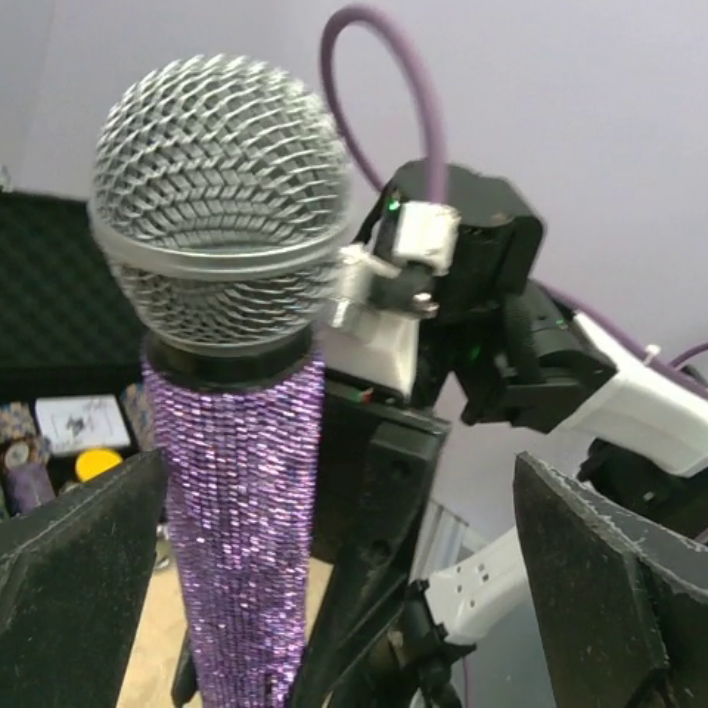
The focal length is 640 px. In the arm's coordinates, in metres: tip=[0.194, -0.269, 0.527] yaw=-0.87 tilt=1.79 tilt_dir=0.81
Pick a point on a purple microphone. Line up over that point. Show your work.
Purple microphone: pixel (221, 180)
Spot straight below the gripper: (291, 534)
Gap right in the picture ≈ -0.046 m
Gap up in the picture ≈ -0.014 m (measured in the arm's xy plane; from this camera angle, the point appears above the landing spot)
Picture right, in the arm's axes = (cos(yaw), sin(yaw)) = (cos(-0.87), sin(-0.87)) = (0.645, -0.764)
Picture up, in the arm's axes = (-sin(yaw), cos(yaw)) = (0.764, 0.645)
Move = gap right × picture right + gap up × picture up = -0.046 × (0.645, -0.764) + (-0.014) × (0.764, 0.645) = (-0.040, 0.026) m
Target = tip + move = (0.194, -0.269) + (-0.040, 0.026) = (0.154, -0.243) m
Length of the move = √((-0.040)² + 0.026²) = 0.048 m
Already lined up (within 0.02 m)? 0.048 ≥ 0.02, so no
